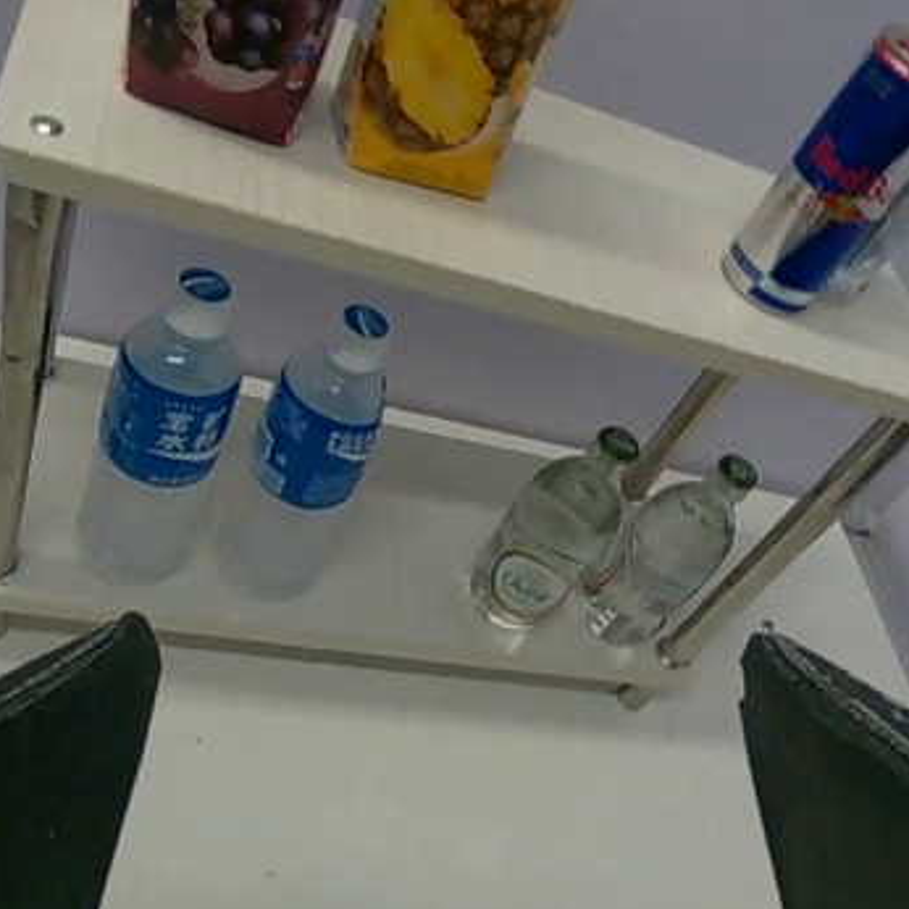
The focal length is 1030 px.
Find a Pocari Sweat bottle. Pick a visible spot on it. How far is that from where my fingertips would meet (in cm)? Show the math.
Where the fingertips would meet: at (446, 652), depth ≈ 14.9 cm
Pocari Sweat bottle: at (172, 390), depth ≈ 49.7 cm
Ahead = object depth − fingertip depth = 49.7 − 14.9 = 34.8 cm
Right of the fingertips ≈ -14.7 cm
Down from the fingertips ≈ -8.5 cm
Straight-line distance = √(ahead² + right² + down²) = √(34.8² + (-14.7)² + (-8.5)²) = 38.7 cm
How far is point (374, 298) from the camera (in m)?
0.80
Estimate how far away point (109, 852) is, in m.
0.14
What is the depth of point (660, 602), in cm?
70.0
